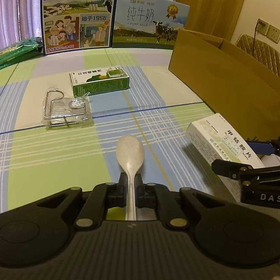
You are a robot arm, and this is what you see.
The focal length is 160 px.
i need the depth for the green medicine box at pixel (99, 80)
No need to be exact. Approximately 0.28 metres
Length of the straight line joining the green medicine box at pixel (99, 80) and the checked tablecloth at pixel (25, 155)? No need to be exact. Approximately 0.19 metres
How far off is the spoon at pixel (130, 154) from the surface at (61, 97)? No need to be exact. Approximately 0.19 metres
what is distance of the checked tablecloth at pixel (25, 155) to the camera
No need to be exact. Approximately 0.19 metres
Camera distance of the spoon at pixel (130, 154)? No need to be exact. Approximately 0.17 metres
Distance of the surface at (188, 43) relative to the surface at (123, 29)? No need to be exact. Approximately 0.24 metres
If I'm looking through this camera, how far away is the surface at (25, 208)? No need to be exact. Approximately 0.06 metres
